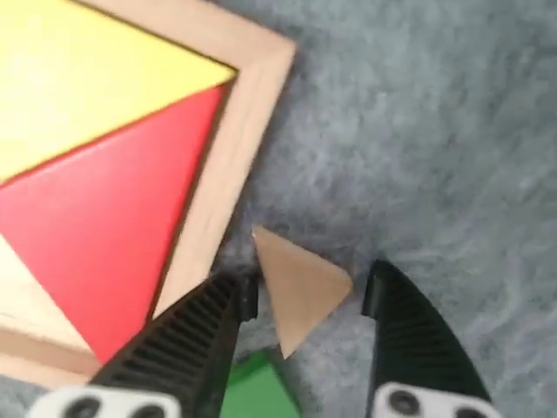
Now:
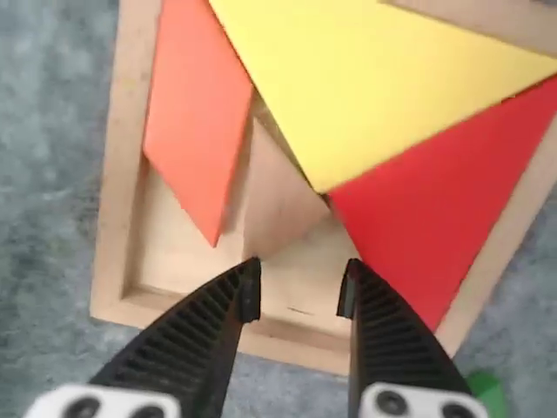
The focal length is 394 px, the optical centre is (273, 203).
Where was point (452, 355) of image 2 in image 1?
hidden
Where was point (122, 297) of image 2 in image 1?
out of view
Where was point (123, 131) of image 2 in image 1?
out of view
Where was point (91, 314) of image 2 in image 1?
out of view
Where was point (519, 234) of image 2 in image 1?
[236, 197]
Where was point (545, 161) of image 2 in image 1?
[243, 110]
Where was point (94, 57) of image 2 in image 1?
out of view
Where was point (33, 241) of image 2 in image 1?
out of view
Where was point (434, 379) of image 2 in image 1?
on the gripper
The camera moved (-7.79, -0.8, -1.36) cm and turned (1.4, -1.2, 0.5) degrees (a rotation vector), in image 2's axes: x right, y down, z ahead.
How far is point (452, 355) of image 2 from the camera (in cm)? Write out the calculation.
Same point in image 1: hidden, so can't triangulate
Depth: about 13.1 cm
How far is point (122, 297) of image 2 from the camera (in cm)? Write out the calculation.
Same point in image 1: out of view, so can't triangulate
Depth: about 13.1 cm
